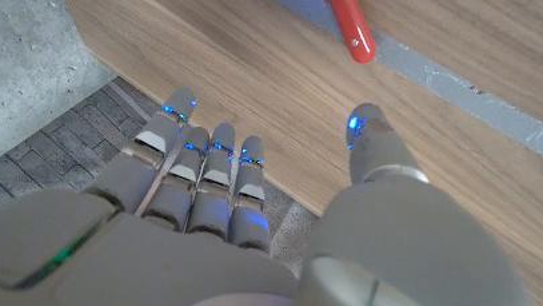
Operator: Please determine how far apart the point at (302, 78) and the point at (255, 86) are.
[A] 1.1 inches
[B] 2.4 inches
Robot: B
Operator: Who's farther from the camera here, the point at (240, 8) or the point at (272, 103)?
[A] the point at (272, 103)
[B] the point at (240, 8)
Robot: A
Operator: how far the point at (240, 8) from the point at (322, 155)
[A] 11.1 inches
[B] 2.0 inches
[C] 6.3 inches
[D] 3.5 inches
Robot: C
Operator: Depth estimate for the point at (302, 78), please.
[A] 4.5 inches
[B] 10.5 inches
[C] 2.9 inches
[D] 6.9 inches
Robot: B
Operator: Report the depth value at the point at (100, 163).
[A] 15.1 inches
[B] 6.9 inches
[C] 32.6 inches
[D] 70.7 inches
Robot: A
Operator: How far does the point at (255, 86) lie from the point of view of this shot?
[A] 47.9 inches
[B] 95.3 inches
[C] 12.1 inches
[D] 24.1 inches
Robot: C
